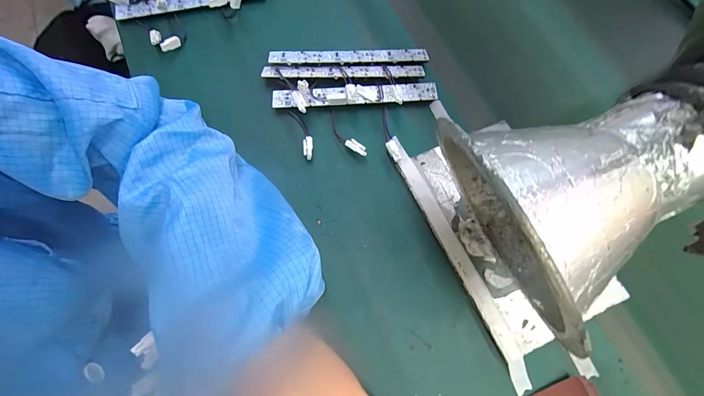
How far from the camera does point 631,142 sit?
0.174 m

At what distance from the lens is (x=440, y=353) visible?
0.287 m

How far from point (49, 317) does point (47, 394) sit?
0.054 meters

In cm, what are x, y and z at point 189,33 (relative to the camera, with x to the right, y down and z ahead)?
(-21.6, -21.9, 40.6)

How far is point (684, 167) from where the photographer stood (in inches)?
6.54

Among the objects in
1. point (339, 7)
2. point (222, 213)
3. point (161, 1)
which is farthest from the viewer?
point (339, 7)

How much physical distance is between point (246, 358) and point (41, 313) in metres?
0.157

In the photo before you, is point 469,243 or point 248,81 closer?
point 469,243

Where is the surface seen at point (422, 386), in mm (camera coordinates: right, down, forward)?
(65, 173, 280)

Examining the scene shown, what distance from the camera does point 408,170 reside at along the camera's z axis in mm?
337

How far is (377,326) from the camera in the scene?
0.965ft

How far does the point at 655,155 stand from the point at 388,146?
0.214m

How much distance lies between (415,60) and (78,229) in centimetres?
43.7

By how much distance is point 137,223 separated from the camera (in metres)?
0.231

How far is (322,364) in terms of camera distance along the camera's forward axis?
0.234 meters

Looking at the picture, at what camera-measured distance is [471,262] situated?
0.308 meters

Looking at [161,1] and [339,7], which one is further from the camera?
[339,7]

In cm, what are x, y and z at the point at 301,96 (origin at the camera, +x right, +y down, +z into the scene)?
(-5.6, -11.2, 33.9)

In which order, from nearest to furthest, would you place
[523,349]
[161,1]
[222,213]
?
[222,213] < [523,349] < [161,1]

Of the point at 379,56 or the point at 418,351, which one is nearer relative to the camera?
the point at 418,351

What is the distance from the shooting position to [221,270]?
22.2cm

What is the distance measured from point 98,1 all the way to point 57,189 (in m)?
1.041

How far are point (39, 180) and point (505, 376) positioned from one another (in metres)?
0.415
